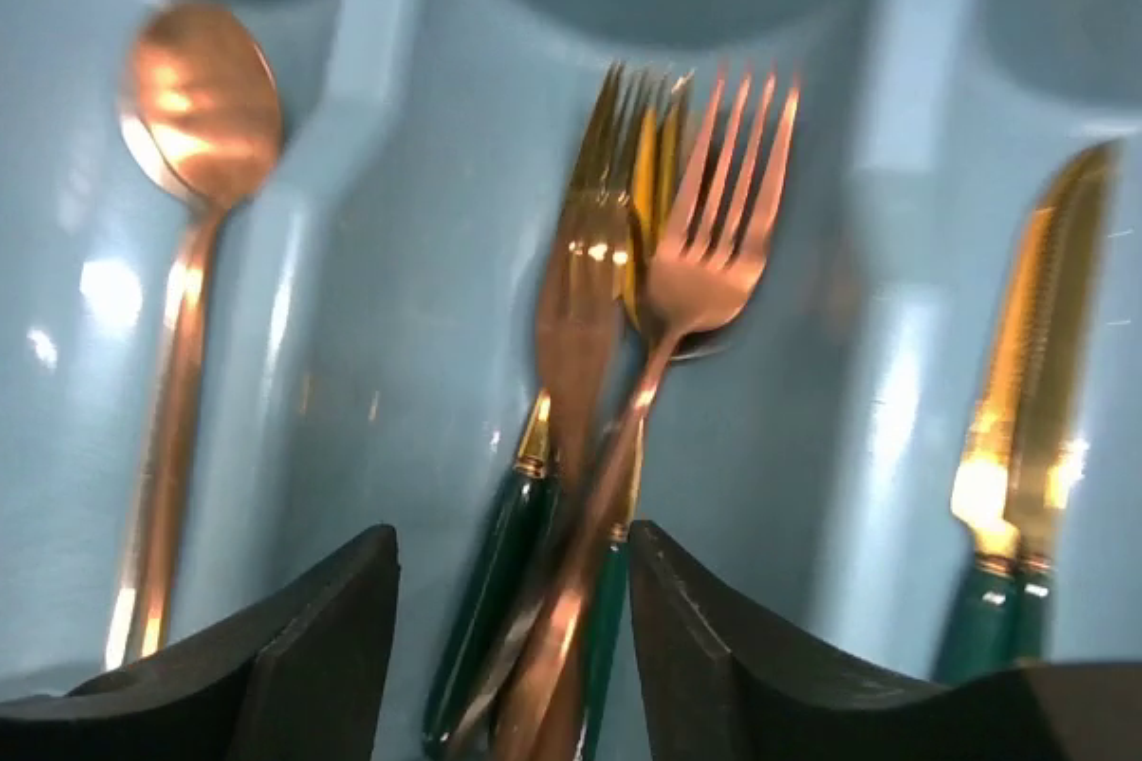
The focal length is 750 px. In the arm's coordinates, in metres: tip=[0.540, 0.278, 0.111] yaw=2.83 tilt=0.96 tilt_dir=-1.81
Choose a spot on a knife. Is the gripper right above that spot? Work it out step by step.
Knife: pixel (1038, 344)
Where the gripper would land: (539, 529)
Error right in the image ~ 0.132 m
Error up in the image ~ 0.048 m
Image right, in the arm's axes = (cos(yaw), sin(yaw)) = (cos(2.83), sin(2.83)) = (-0.952, 0.307)
Image up, in the arm's axes = (-sin(yaw), cos(yaw)) = (-0.307, -0.952)
Move = error right * image right + error up * image up = 0.132 * (-0.952, 0.307) + 0.048 * (-0.307, -0.952) = (-0.140, -0.005) m
Goal = tip + move = (0.540, 0.278) + (-0.140, -0.005) = (0.400, 0.273) m
Distance to move = sqrt((-0.140)**2 + (-0.005)**2) = 0.140 m
Lined up (within 0.02 m)? 0.140 >= 0.02, so no
